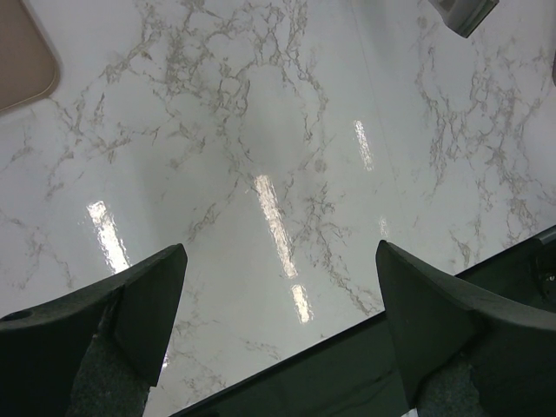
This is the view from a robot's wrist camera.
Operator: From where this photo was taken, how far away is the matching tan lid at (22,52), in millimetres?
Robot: I'd estimate 243mm.
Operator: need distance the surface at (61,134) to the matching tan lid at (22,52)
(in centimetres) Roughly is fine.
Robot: That's roughly 6cm.
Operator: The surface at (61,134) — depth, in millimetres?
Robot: 257mm from the camera.
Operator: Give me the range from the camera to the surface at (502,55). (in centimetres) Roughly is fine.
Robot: 40cm.
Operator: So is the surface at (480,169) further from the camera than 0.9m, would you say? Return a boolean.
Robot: false
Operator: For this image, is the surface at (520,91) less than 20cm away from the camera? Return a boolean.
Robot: false
